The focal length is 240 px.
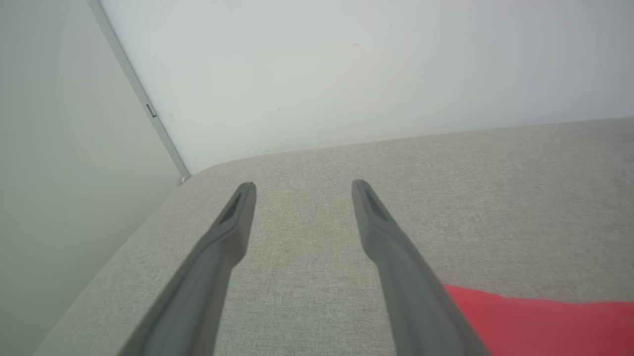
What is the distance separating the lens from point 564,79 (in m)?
0.50

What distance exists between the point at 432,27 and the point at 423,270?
1.874ft

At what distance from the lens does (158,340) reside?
0.05 metres

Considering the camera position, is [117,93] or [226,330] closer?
[226,330]

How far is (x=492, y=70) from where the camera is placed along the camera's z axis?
0.52 metres

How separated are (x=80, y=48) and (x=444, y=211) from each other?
0.75 meters

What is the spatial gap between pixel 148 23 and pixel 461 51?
711 millimetres

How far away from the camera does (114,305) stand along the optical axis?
24.9 centimetres

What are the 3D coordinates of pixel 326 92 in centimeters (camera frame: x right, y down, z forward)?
(2.0, -18.9, 58.8)

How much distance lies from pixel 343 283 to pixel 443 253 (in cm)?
9.6

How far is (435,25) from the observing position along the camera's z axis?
1.598 ft

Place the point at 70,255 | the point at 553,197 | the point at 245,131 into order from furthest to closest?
the point at 245,131, the point at 70,255, the point at 553,197

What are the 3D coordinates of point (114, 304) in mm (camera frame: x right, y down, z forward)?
(-221, 146, 250)

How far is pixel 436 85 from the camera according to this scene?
1.793ft

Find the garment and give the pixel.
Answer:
[545, 321]

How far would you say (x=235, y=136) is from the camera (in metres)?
0.69

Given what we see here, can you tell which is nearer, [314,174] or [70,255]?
[314,174]

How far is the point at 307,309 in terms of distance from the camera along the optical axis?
0.666 ft
